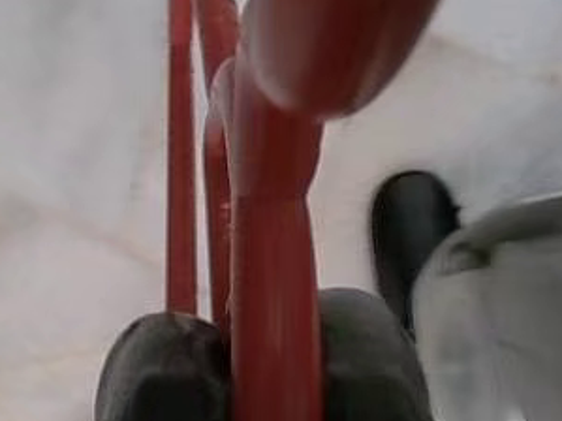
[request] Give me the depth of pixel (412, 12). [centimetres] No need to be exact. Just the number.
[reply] 7
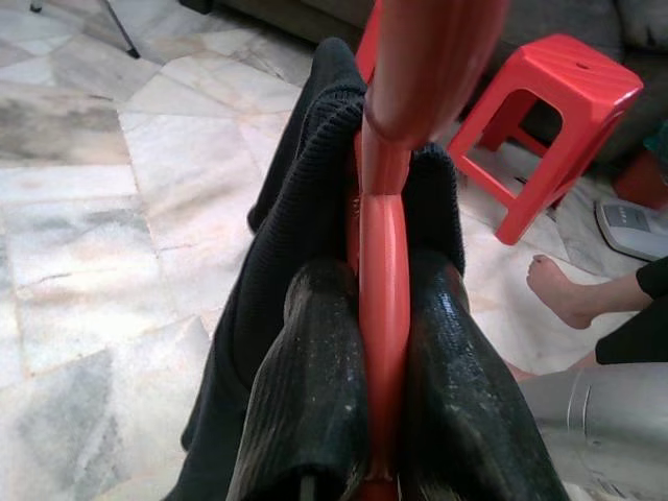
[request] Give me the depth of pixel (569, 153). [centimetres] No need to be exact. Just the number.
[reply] 100
